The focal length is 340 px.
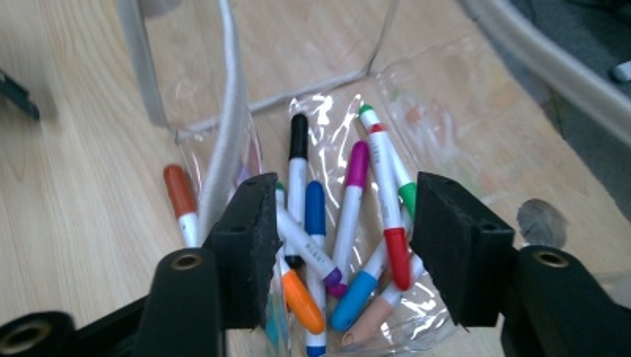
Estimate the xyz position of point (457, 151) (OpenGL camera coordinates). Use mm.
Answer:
(138, 26, -331)

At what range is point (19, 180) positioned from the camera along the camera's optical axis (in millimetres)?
274

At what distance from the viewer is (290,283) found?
9.58 inches

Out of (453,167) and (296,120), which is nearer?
(296,120)

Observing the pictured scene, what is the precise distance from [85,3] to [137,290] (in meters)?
0.289

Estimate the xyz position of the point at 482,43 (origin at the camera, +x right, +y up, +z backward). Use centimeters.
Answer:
(19.0, 15.4, -38.5)

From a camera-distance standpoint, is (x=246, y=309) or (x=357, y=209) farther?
(x=357, y=209)

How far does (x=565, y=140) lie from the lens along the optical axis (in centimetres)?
35.2

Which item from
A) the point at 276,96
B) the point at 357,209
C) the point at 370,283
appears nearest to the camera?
the point at 370,283

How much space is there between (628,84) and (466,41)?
4.493 feet

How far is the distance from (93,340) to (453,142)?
13.05 inches

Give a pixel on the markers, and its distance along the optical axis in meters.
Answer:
(354,222), 0.282 meters

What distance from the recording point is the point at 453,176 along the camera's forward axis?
1.056 feet

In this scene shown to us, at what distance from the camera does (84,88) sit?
0.308 meters

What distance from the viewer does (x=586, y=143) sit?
1.164 meters

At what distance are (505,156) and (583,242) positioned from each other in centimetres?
10.3

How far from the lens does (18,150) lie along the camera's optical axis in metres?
0.282

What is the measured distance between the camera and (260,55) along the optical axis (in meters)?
0.343
